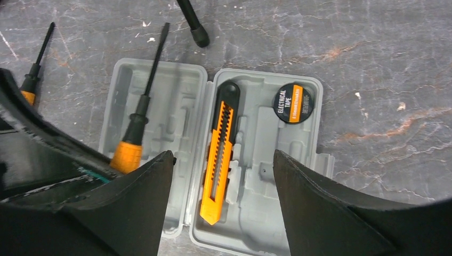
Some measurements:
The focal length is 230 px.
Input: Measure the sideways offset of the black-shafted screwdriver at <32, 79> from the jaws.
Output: left 26.6 centimeters
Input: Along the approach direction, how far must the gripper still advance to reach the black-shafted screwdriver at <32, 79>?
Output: 17.1 centimeters
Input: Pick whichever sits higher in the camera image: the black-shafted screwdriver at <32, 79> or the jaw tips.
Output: the black-shafted screwdriver at <32, 79>
